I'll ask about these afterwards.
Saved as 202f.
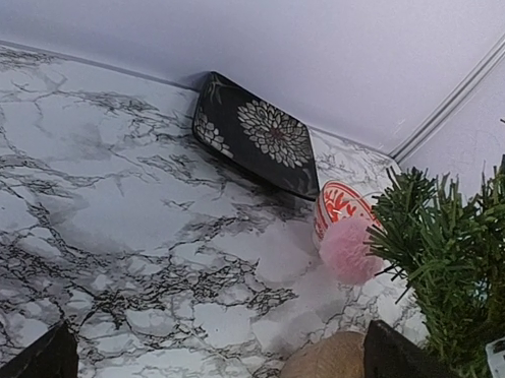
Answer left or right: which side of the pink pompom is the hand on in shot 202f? Left
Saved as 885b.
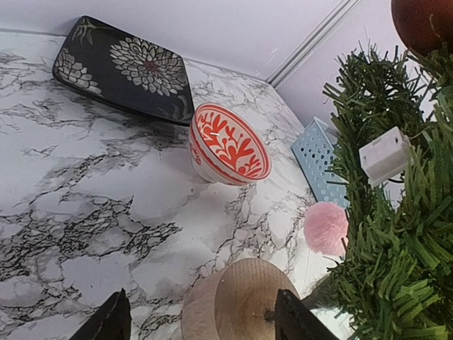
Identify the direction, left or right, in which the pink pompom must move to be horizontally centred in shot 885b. Left
